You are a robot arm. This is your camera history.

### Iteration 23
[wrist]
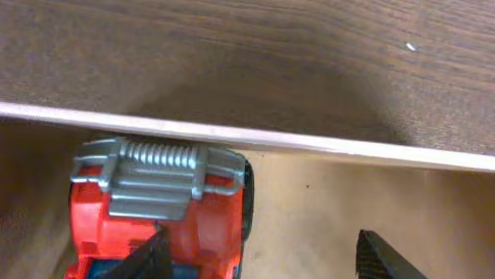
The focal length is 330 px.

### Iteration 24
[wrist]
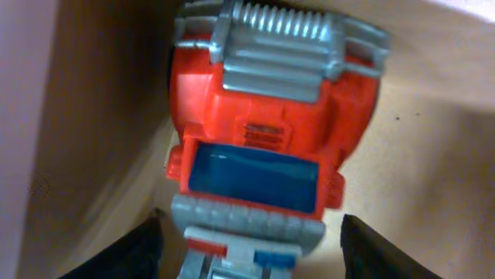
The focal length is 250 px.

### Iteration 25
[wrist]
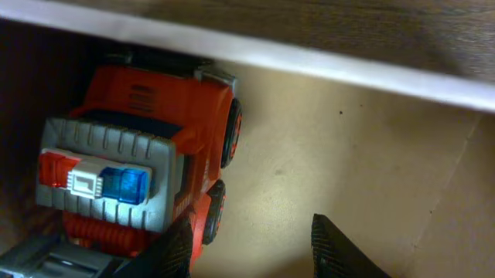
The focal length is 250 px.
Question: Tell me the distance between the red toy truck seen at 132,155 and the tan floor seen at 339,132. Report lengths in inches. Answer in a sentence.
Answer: Measured in 3D, the distance from the red toy truck seen at 132,155 to the tan floor seen at 339,132 is 4 inches.

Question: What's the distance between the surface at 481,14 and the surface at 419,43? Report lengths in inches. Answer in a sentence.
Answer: The Euclidean distance from the surface at 481,14 to the surface at 419,43 measures 1 inch.

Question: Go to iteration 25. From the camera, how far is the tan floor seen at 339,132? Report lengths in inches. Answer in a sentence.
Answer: The tan floor seen at 339,132 is at a depth of 5 inches.

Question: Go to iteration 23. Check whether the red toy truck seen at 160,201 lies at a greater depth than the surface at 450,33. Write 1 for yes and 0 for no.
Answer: 0

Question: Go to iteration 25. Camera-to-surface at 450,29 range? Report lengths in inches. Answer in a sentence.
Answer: By my estimate, the surface at 450,29 is 4 inches from the camera.

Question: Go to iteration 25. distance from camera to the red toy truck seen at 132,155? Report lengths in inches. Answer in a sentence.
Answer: Relative to the camera, the red toy truck seen at 132,155 sits at a depth of 3 inches.

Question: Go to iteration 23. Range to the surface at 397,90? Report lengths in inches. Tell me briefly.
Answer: The surface at 397,90 is at a depth of 7 inches.

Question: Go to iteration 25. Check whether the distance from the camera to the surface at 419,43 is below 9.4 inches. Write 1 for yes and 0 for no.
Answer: 1

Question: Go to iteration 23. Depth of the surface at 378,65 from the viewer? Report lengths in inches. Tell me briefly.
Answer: The depth of the surface at 378,65 is 7 inches.

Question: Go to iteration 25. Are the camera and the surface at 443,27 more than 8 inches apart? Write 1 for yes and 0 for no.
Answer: 0

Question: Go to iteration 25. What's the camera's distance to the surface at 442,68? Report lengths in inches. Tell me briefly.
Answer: The surface at 442,68 sits 5 inches from the camera.

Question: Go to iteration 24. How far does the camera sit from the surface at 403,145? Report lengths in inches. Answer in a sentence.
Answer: The z-distance from the camera to the surface at 403,145 is 5 inches.

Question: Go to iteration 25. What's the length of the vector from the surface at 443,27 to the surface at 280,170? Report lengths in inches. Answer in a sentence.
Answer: The surface at 280,170 lies at a distance from the surface at 443,27 of about 4 inches.

